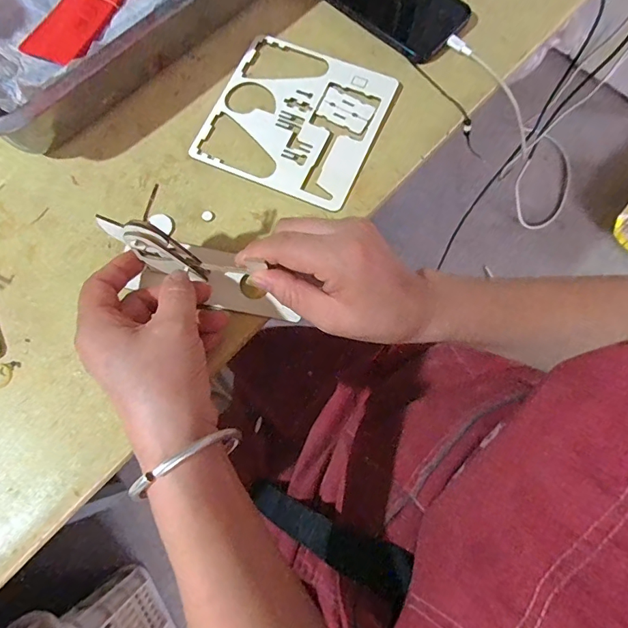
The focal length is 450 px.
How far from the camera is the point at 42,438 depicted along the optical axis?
12.31 inches

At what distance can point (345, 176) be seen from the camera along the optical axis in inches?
14.77

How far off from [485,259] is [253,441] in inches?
32.64

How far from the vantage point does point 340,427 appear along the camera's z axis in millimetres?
490

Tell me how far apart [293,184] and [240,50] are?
0.158 metres

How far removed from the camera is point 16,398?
32.0 centimetres

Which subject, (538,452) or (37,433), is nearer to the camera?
(538,452)

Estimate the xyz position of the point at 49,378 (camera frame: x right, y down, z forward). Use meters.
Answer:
(-0.198, 0.048, 0.326)

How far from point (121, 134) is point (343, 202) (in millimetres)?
207

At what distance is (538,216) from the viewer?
1192mm

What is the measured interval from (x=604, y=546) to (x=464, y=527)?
0.065 m

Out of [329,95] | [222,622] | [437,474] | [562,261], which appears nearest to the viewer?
[222,622]

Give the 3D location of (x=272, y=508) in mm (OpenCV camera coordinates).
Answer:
(-45, 206, 478)

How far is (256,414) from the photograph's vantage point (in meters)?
0.596

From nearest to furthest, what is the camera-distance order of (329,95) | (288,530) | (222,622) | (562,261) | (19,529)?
1. (222,622)
2. (19,529)
3. (329,95)
4. (288,530)
5. (562,261)

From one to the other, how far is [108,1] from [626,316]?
1.718 ft

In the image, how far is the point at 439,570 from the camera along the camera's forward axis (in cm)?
24.1

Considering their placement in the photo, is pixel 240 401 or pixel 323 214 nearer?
pixel 323 214

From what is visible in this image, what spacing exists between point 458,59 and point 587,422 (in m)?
0.338

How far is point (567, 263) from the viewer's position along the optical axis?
1159 millimetres

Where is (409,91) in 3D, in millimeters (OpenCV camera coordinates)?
(87, -203, 407)

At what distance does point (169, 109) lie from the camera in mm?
396

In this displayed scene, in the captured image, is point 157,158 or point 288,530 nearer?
point 157,158
